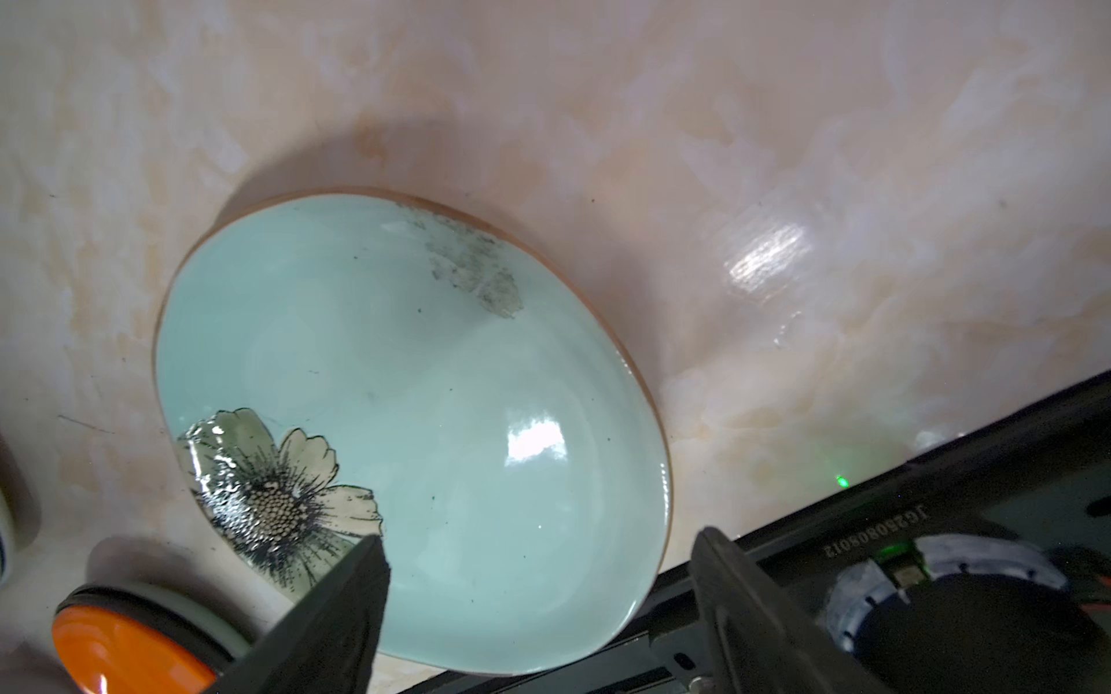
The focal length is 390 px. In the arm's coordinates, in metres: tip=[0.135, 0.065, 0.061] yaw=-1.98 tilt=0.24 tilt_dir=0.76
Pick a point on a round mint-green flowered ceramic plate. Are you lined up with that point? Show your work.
Round mint-green flowered ceramic plate: at (399, 388)
Going straight down, the gripper lands at: (570, 425)
Error right in the image ≈ -0.066 m
Error up in the image ≈ 0.007 m
Image right, in the arm's axes = (cos(yaw), sin(yaw)) = (cos(-1.98), sin(-1.98)) = (-0.398, -0.917)
Image up, in the arm's axes = (-sin(yaw), cos(yaw)) = (0.917, -0.398)
Move = error right × image right + error up × image up = -0.066 × (-0.398, -0.917) + 0.007 × (0.917, -0.398) = (0.033, 0.058) m
Goal = tip + move = (0.135, 0.065) + (0.033, 0.058) = (0.168, 0.123) m
Length of the move = √(0.033² + 0.058²) = 0.067 m
Lined up (within 0.02 m)? 0.067 ≥ 0.02, so no
